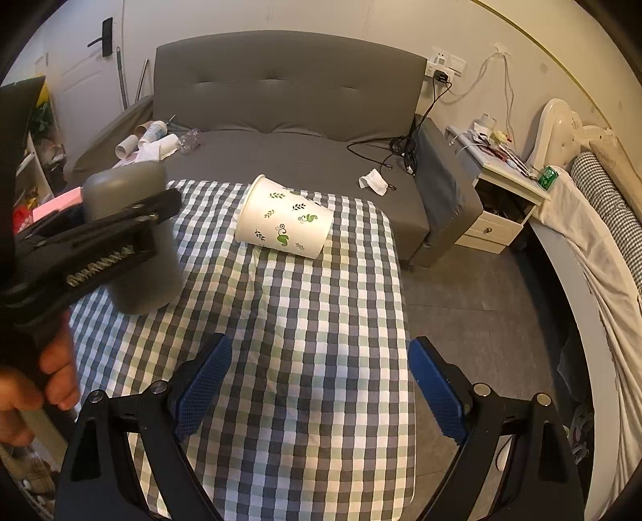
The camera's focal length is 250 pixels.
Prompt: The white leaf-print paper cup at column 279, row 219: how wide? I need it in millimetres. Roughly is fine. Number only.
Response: 56

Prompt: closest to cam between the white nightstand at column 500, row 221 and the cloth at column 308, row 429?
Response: cloth

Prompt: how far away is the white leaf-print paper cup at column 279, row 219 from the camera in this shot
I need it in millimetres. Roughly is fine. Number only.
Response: 216

